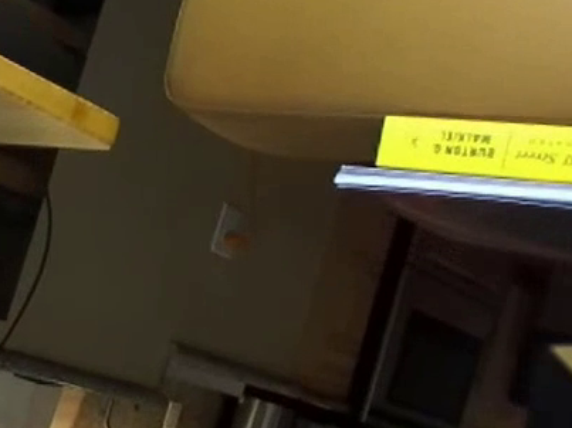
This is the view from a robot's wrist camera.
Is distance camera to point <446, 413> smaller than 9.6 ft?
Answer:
no
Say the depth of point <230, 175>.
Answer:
Close to 7.9 ft.
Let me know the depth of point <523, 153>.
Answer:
It's roughly 1.8 ft from the lens.
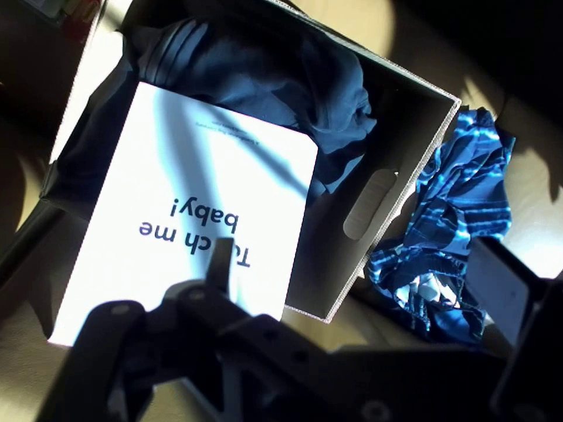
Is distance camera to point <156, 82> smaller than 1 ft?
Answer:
no
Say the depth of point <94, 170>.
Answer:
Close to 1.7 ft.
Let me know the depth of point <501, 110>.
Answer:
It's roughly 2.7 ft from the lens.
